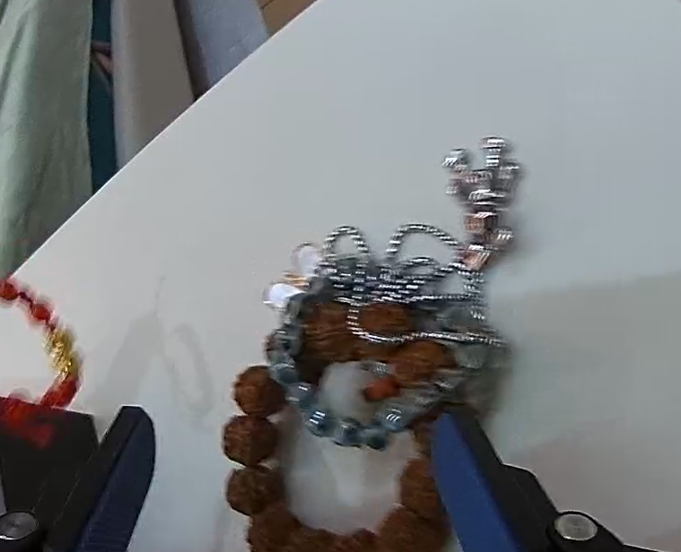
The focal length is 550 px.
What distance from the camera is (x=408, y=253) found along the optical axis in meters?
0.18

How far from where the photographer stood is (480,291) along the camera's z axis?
16.4 centimetres

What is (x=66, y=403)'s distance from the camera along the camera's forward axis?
0.27 meters

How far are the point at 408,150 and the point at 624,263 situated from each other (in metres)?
0.09

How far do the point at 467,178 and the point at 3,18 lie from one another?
889mm

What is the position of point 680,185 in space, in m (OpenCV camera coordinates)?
(0.098, -0.026, 0.135)

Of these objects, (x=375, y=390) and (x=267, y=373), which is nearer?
(x=375, y=390)

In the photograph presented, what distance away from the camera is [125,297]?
26.5cm

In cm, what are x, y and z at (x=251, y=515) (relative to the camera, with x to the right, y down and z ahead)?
(-2.9, 8.2, 17.5)

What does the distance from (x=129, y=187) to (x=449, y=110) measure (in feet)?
0.62

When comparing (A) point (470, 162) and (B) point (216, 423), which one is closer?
(A) point (470, 162)

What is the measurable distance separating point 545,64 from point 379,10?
0.281 feet

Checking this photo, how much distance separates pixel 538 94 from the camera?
0.553 ft

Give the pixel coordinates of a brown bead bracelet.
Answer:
(332, 494)

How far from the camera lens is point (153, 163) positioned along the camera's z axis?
0.29 meters

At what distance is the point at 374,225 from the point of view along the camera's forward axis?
0.19 meters

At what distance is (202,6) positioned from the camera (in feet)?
3.94

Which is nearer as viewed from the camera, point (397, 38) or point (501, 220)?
point (501, 220)
